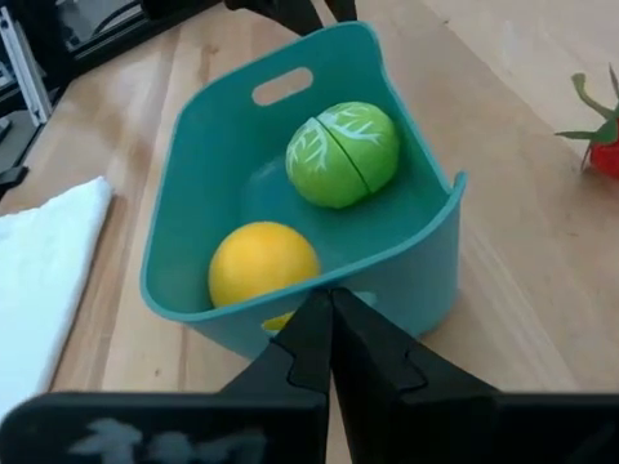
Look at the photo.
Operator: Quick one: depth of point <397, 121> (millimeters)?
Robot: 177
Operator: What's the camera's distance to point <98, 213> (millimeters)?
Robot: 280
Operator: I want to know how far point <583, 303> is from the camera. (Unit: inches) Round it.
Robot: 6
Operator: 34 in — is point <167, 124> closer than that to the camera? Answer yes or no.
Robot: Yes
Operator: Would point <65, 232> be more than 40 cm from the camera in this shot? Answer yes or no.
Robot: No
